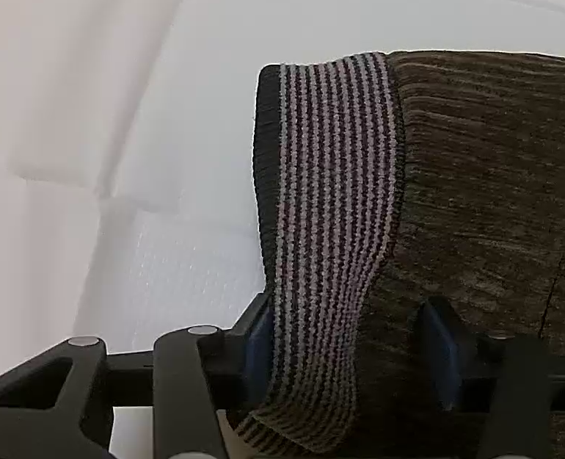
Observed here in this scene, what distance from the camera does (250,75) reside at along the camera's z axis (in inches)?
9.26

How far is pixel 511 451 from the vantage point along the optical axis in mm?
64

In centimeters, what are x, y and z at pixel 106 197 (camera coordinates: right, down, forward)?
(-7.6, -1.2, 22.7)

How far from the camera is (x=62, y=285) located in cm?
21.9

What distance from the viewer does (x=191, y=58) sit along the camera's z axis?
24.1 cm

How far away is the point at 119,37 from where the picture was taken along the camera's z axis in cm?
24.7

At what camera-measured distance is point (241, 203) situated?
22.2 centimetres

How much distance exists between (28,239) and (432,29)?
0.688 ft

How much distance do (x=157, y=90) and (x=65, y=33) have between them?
66 mm

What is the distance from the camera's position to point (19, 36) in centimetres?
25.2

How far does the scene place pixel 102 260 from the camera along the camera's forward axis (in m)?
0.220

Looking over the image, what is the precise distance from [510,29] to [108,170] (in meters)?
0.202

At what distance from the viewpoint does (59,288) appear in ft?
0.716

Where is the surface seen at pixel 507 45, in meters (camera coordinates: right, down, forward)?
(0.108, -0.089, 0.242)

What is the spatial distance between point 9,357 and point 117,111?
11.8 cm

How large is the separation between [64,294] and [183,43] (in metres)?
0.123

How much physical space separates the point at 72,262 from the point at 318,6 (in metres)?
0.162

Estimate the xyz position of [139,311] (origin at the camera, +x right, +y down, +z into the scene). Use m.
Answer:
(-0.058, 0.033, 0.214)
